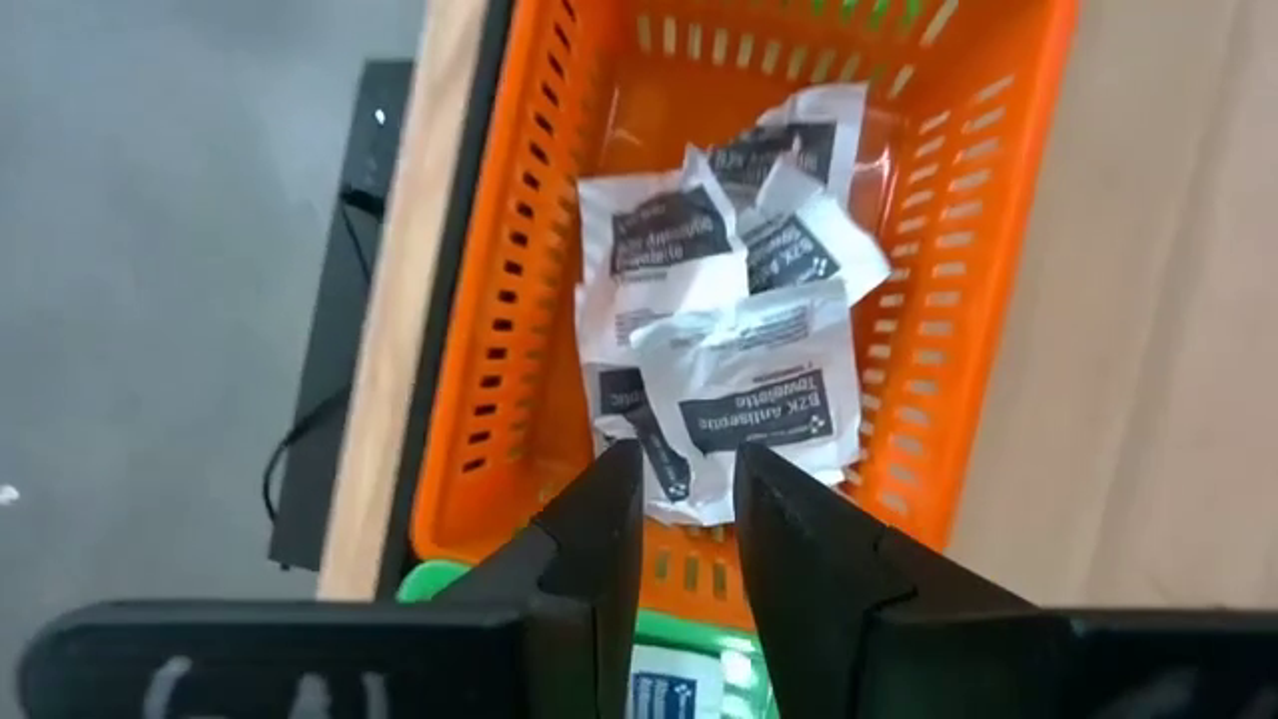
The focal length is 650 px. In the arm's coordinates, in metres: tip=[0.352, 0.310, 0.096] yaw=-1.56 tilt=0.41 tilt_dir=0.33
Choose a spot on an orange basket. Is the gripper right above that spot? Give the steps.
Orange basket: pixel (636, 76)
Going straight down, the gripper lands at: (713, 447)
Error right in the image ≈ -0.021 m
Error up in the image ≈ 0.103 m
Image right, in the arm's axes = (cos(yaw), sin(yaw)) = (cos(-1.56), sin(-1.56)) = (0.011, -1.000)
Image up, in the arm's axes = (-sin(yaw), cos(yaw)) = (1.000, 0.011)
Move = error right × image right + error up × image up = -0.021 × (0.011, -1.000) + 0.103 × (1.000, 0.011) = (0.103, 0.022) m
New position = tip + move = (0.352, 0.310) + (0.103, 0.022) = (0.455, 0.332) m
Length of the move = √(0.103² + 0.022²) = 0.105 m
Lined up (within 0.02 m)? 0.105 ≥ 0.02, so no
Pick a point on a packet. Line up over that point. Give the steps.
Packet: pixel (747, 366)
Going straight down, the gripper lands at: (713, 447)
Error right in the image ≈ 0.009 m
Error up in the image ≈ 0.020 m
Image right, in the arm's axes = (cos(yaw), sin(yaw)) = (cos(-1.56), sin(-1.56)) = (0.011, -1.000)
Image up, in the arm's axes = (-sin(yaw), cos(yaw)) = (1.000, 0.011)
Move = error right × image right + error up × image up = 0.009 × (0.011, -1.000) + 0.020 × (1.000, 0.011) = (0.020, -0.009) m
New position = tip + move = (0.352, 0.310) + (0.020, -0.009) = (0.372, 0.301) m
Length of the move = √(0.020² + (-0.009)²) = 0.022 m
Lined up to begin with (within 0.02 m)? 0.022 ≥ 0.02, so no
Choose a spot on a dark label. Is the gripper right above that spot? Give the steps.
Dark label: pixel (773, 416)
Going straight down, the gripper lands at: (713, 447)
Error right in the image ≈ 0.016 m
Error up in the image ≈ 0.008 m
Image right, in the arm's axes = (cos(yaw), sin(yaw)) = (cos(-1.56), sin(-1.56)) = (0.011, -1.000)
Image up, in the arm's axes = (-sin(yaw), cos(yaw)) = (1.000, 0.011)
Move = error right × image right + error up × image up = 0.016 × (0.011, -1.000) + 0.008 × (1.000, 0.011) = (0.008, -0.016) m
New position = tip + move = (0.352, 0.310) + (0.008, -0.016) = (0.360, 0.294) m
Length of the move = √(0.008² + (-0.016)²) = 0.018 m
Lined up (within 0.02 m)? 0.018 < 0.02, so yes
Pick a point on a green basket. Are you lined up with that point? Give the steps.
Green basket: pixel (663, 630)
Going straight down, the gripper lands at: (713, 447)
Error right in the image ≈ -0.009 m
Error up in the image ≈ -0.036 m
Image right, in the arm's axes = (cos(yaw), sin(yaw)) = (cos(-1.56), sin(-1.56)) = (0.011, -1.000)
Image up, in the arm's axes = (-sin(yaw), cos(yaw)) = (1.000, 0.011)
Move = error right × image right + error up × image up = -0.009 × (0.011, -1.000) + (-0.036) × (1.000, 0.011) = (-0.036, 0.009) m
New position = tip + move = (0.352, 0.310) + (-0.036, 0.009) = (0.316, 0.319) m
Length of the move = √((-0.036)² + 0.009²) = 0.037 m
Lined up (within 0.02 m)? 0.037 ≥ 0.02, so no
